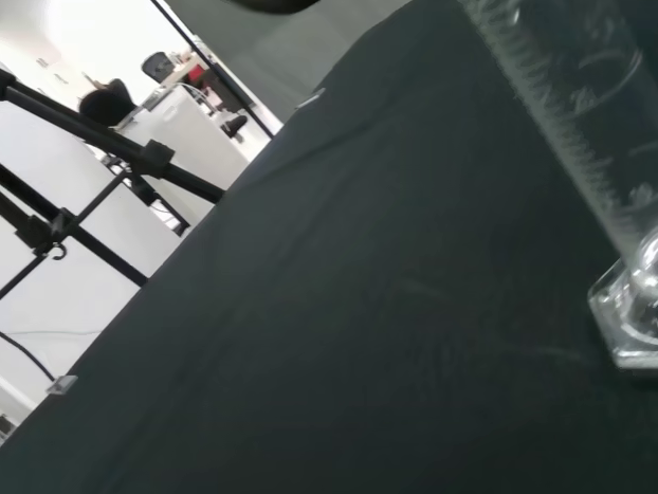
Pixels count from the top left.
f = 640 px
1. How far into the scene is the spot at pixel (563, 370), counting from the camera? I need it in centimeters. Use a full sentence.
The camera sees the spot at pixel (563, 370) at a depth of 19.5cm.
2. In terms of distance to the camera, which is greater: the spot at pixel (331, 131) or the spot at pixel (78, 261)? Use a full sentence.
Of the spot at pixel (331, 131) and the spot at pixel (78, 261), the one with the larger depth is the spot at pixel (78, 261).
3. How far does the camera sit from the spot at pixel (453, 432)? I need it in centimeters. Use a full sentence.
Looking through the camera, the spot at pixel (453, 432) is about 20.6cm away.
